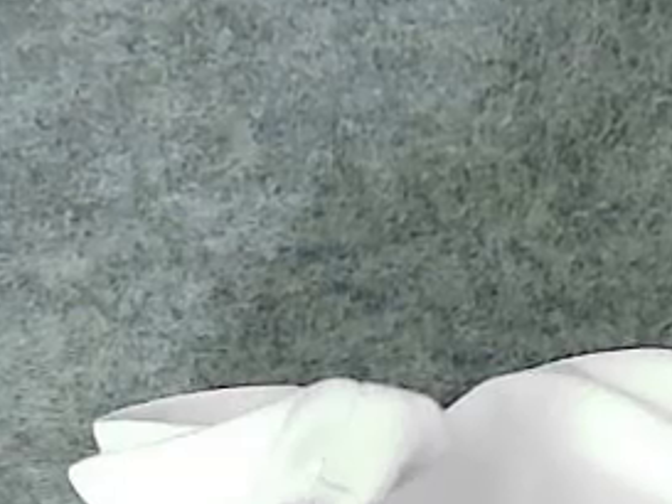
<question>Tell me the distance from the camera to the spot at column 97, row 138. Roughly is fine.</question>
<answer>21 cm</answer>
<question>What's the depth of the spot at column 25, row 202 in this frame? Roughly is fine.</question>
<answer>21 cm</answer>
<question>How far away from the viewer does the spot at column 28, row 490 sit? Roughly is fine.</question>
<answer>21 cm</answer>
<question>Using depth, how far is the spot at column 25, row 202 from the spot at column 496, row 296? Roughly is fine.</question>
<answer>9 cm</answer>
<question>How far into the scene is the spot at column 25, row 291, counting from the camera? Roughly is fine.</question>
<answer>21 cm</answer>
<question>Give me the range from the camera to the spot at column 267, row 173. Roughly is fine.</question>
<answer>21 cm</answer>
